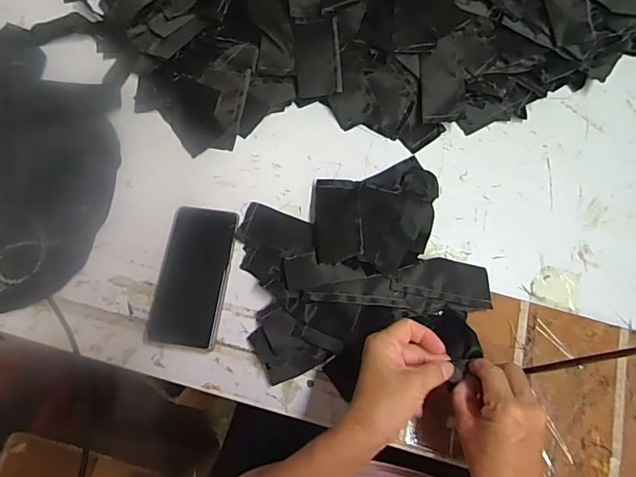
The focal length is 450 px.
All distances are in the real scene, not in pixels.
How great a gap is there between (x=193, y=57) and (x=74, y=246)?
0.29 meters

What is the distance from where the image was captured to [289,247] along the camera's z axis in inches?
20.67

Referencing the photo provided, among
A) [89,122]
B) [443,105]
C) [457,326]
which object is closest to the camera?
[457,326]

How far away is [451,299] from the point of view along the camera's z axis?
492 mm

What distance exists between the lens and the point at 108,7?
0.65 m

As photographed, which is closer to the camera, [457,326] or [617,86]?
[457,326]

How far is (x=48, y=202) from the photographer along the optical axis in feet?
1.62

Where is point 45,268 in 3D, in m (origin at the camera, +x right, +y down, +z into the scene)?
(-0.300, 0.033, 0.494)

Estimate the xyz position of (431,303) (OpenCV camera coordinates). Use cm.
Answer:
(12.0, 6.9, 48.5)

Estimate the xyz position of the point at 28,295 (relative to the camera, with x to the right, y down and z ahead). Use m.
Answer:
(-0.314, 0.061, 0.488)

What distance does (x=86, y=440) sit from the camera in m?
0.99

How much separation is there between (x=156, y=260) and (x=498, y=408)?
1.295 feet

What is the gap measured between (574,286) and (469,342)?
0.630 feet

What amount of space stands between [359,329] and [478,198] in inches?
9.23

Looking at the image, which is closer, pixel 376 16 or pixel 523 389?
pixel 523 389

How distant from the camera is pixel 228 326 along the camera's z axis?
0.51m

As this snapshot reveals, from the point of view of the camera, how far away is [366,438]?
367 mm

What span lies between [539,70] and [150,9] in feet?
1.74

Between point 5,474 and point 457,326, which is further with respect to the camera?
point 5,474

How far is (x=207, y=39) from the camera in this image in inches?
23.81

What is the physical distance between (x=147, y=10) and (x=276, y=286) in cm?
43.5

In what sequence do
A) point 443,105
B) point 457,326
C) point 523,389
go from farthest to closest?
point 443,105, point 457,326, point 523,389

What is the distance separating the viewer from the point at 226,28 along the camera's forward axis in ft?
1.99
